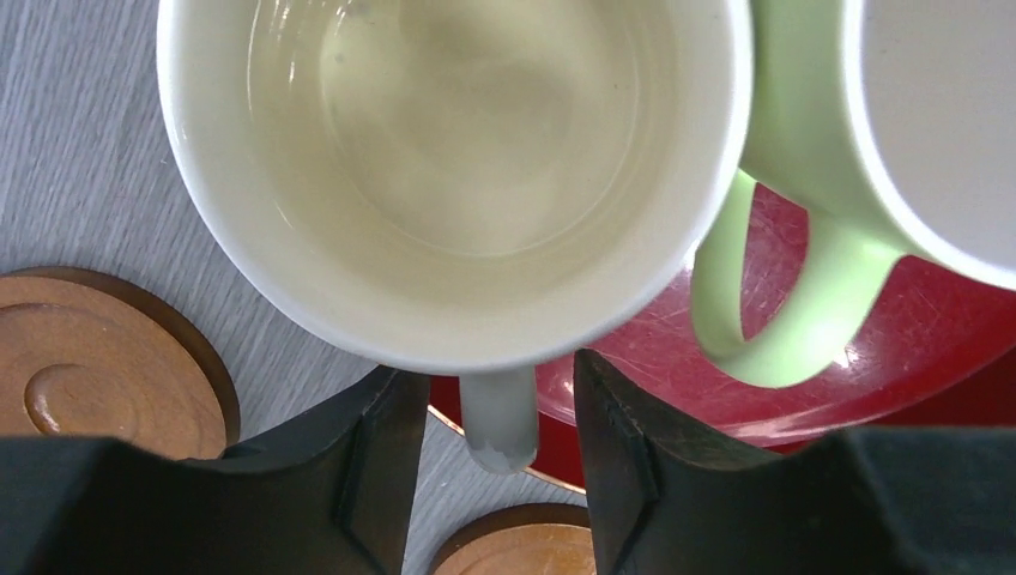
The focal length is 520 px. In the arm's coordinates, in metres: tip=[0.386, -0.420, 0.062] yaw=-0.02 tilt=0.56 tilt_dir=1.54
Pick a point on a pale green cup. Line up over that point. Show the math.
Pale green cup: at (797, 145)
Where the gripper would land: (499, 352)
Error right in the image ~ 0.046 m
Error up in the image ~ 0.059 m
Image right, in the arm's axes = (cos(yaw), sin(yaw)) = (cos(-0.02), sin(-0.02)) = (1.000, -0.020)
Image up, in the arm's axes = (-sin(yaw), cos(yaw)) = (0.020, 1.000)
Move = error right * image right + error up * image up = 0.046 * (1.000, -0.020) + 0.059 * (0.020, 1.000) = (0.047, 0.058) m
Target = tip + move = (0.386, -0.420) + (0.047, 0.058) = (0.433, -0.362) m
Length of the move = sqrt(0.047**2 + 0.058**2) = 0.075 m
Already lined up (within 0.02 m)? 0.075 >= 0.02, so no
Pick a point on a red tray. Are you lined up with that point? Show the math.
Red tray: at (911, 330)
Where the gripper would land: (499, 352)
Error right in the image ~ 0.151 m
Error up in the image ~ -0.009 m (measured in the arm's xy plane; from this camera angle, the point appears above the landing spot)
Image right, in the arm's axes = (cos(yaw), sin(yaw)) = (cos(-0.02), sin(-0.02)) = (1.000, -0.020)
Image up, in the arm's axes = (-sin(yaw), cos(yaw)) = (0.020, 1.000)
Move = error right * image right + error up * image up = 0.151 * (1.000, -0.020) + (-0.009) * (0.020, 1.000) = (0.151, -0.012) m
Target = tip + move = (0.386, -0.420) + (0.151, -0.012) = (0.537, -0.432) m
Length of the move = sqrt(0.151**2 + (-0.012)**2) = 0.151 m
Lined up (within 0.02 m)? 0.151 >= 0.02, so no
